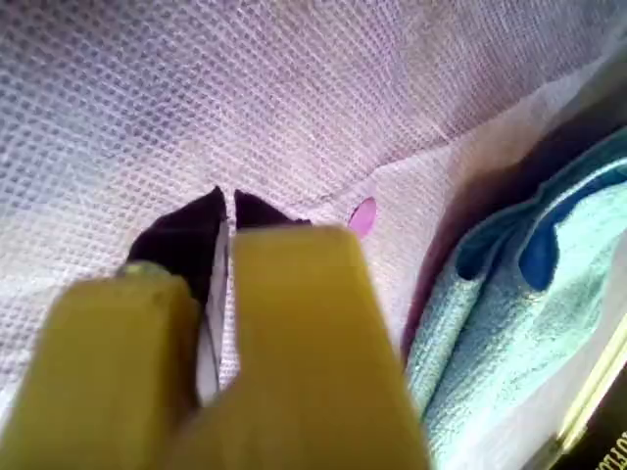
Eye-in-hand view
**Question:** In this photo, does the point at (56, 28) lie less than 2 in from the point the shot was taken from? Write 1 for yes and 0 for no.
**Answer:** 0

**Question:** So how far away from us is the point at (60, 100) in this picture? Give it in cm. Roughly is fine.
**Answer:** about 7 cm

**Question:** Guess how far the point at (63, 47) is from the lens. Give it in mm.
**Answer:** about 71 mm

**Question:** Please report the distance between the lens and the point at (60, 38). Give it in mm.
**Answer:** about 70 mm

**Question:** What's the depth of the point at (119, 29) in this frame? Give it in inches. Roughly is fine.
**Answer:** about 3 in

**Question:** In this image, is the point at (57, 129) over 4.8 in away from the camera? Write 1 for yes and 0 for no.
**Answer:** 0

